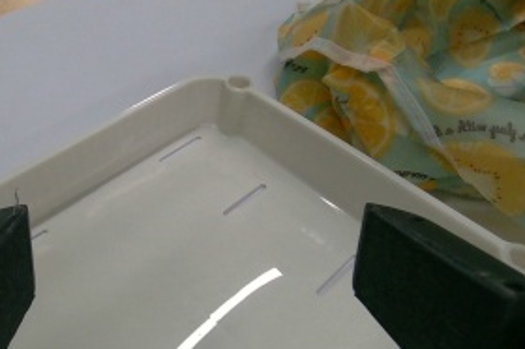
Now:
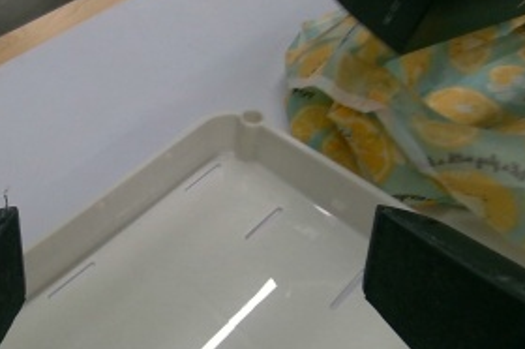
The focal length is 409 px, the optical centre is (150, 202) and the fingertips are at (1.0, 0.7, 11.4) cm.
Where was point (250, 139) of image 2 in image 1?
[235, 109]
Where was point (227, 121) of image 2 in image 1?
[211, 86]
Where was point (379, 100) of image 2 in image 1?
[382, 58]
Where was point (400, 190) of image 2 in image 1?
[401, 166]
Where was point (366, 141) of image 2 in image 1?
[365, 108]
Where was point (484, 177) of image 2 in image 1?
[498, 148]
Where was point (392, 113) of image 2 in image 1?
[397, 73]
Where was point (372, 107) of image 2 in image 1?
[374, 66]
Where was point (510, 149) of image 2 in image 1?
out of view
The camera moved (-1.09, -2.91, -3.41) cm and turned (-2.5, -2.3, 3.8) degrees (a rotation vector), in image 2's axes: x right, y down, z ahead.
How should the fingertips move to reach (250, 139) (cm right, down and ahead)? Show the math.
Same point in image 1: (235, 109)
Lens distortion: small
With the camera's turn undone = (235, 109) rotated by (2.5, 2.3, -3.8) degrees = (246, 83)
Shift in y = 83 − 139 = -56 px
Pixels from centre = 83 − 202 = -119 px
Depth = (focal length × move down − pixels from centre × move ahead) ÷ shift = (409 × (-2.91) − (-119) × (-3.41)) ÷ (-56) = (-1190.19 − 405.79) ÷ (-56) = -1595.98 ÷ (-56) = 28.5 cm
Right of the camera = (x − centre x) × depth ÷ focal length = (250 − 150) × 28.5 ÷ 409 = 7.0 cm
Down from the camera = (y − centre y) × depth ÷ focal length = (139 − 202) × 28.5 ÷ 409 = -4.4 cm
From the fingertips = (right, down, depth) − fingertips = (7.0, -4.4, 28.5) − (1.0, 0.7, 11.4) = (6.0, -5.1, 17.1) cm
Between the fingers? no
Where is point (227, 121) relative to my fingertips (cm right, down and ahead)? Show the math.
Same point in image 1: (211, 86)
Lens distortion: small
With the camera's turn undone = (211, 86) rotated by (2.5, 2.3, -3.8) degrees = (220, 61)
Shift in y = 61 − 121 = -60 px
Pixels from centre = 61 − 202 = -141 px
Depth = (focal length × move down − pixels from centre × move ahead) ÷ shift = (409 × (-2.91) − (-141) × (-3.41)) ÷ (-60) = (-1190.19 − 480.81) ÷ (-60) = -1671 ÷ (-60) = 27.9 cm
Right of the camera = (x − centre x) × depth ÷ focal length = (227 − 150) × 27.9 ÷ 409 = 5.3 cm
Down from the camera = (y − centre y) × depth ÷ focal length = (121 − 202) × 27.9 ÷ 409 = -5.5 cm
From the fingertips = (right, down, depth) − fingertips = (5.3, -5.5, 27.9) − (1.0, 0.7, 11.4) = (4.3, -6.2, 16.5) cm
Between the fingers? no
